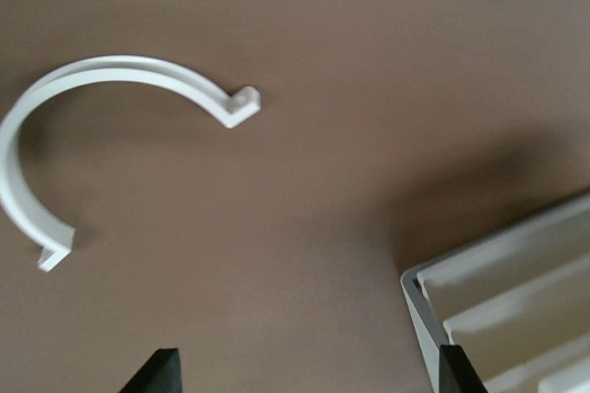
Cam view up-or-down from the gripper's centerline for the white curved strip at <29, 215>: up
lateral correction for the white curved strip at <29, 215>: left by 19.6 cm
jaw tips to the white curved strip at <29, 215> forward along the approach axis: 12.6 cm
